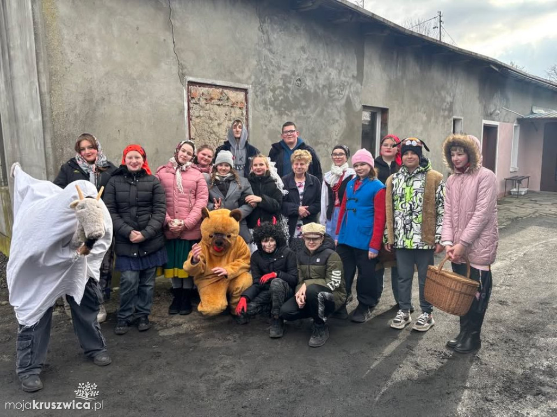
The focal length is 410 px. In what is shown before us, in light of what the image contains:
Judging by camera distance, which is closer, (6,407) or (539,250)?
(6,407)

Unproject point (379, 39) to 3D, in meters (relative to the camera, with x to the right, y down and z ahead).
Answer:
(2.22, -3.74, 9.14)

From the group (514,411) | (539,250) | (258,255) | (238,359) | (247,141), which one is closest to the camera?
(514,411)

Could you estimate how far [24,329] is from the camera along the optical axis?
10.4ft

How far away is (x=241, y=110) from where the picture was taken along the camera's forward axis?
671 cm

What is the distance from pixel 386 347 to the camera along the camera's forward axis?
383cm

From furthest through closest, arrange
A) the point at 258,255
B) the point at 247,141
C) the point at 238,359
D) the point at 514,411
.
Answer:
the point at 247,141, the point at 258,255, the point at 238,359, the point at 514,411

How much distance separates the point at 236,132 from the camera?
5.36 metres

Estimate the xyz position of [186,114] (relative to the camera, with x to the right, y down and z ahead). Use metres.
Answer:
(-1.34, -1.37, 6.03)

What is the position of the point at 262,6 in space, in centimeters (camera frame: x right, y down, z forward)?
(-25, -332, 679)

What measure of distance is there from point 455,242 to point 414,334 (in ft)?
3.42

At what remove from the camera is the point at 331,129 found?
8.29m

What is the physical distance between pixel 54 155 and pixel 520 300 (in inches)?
229

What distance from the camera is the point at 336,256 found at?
4094 mm

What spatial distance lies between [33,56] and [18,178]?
2.27 metres

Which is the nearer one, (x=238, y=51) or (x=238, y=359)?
(x=238, y=359)

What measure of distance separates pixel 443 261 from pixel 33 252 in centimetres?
326

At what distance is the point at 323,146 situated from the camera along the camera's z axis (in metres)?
8.16

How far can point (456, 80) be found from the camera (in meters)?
11.6

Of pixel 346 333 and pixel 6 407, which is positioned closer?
pixel 6 407

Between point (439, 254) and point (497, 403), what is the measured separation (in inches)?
185

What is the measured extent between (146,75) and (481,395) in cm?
520

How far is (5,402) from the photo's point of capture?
302cm
